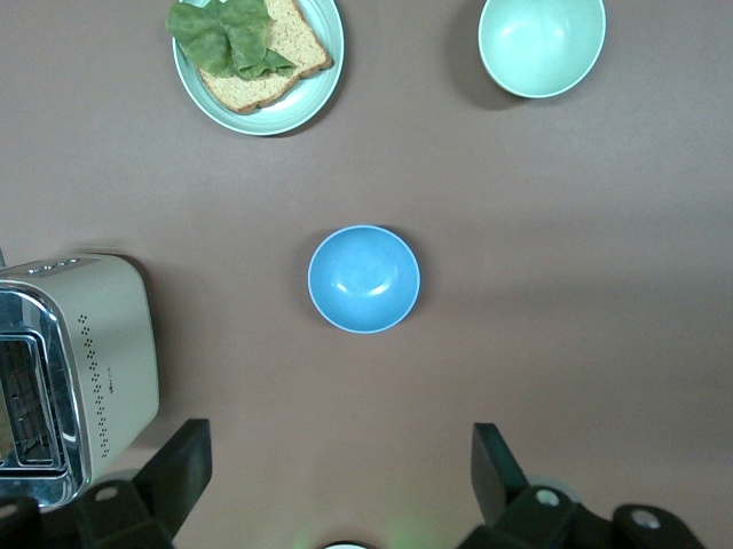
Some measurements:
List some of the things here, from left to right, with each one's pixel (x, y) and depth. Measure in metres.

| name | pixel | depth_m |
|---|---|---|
| silver toaster | [79, 380] | 0.450 |
| green lettuce leaf | [228, 38] | 0.501 |
| bread slice | [290, 34] | 0.508 |
| mint green plate | [306, 98] | 0.539 |
| blue bowl | [363, 279] | 0.588 |
| mint green bowl | [530, 48] | 0.519 |

